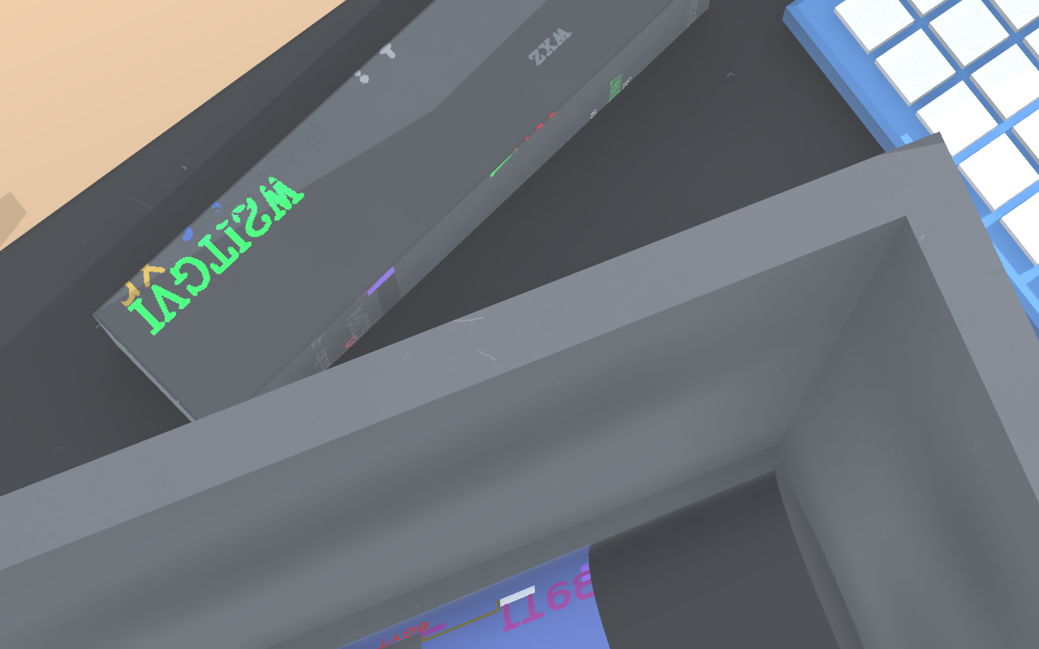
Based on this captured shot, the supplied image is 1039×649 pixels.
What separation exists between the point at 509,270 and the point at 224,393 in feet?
0.31

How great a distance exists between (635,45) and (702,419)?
0.13 metres

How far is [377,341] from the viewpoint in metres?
0.61

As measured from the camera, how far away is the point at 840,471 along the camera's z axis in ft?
1.74

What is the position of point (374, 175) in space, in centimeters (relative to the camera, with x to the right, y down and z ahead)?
(-3.9, -4.0, 58.5)

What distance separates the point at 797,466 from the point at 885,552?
0.07m

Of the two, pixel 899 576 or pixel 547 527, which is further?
pixel 547 527

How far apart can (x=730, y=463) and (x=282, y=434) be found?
24.0cm

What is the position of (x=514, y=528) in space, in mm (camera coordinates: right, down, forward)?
(-1, 52, 558)

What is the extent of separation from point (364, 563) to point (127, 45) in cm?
55.7

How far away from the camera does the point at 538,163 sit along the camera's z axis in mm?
617

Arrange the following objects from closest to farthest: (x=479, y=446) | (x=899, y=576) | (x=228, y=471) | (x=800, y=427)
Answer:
(x=228, y=471) → (x=479, y=446) → (x=899, y=576) → (x=800, y=427)

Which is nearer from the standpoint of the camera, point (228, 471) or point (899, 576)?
point (228, 471)

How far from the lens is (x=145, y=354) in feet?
1.88

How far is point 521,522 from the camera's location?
0.55 metres

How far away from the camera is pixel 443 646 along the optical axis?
0.42 metres

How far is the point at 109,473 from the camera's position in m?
0.38

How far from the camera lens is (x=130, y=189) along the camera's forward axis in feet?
2.04

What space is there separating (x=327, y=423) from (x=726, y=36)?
286 mm

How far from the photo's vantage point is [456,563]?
576 mm

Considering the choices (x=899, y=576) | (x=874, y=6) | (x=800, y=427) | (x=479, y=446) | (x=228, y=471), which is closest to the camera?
(x=228, y=471)

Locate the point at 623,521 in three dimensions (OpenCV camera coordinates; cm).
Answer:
(2.8, 5.4, 59.5)
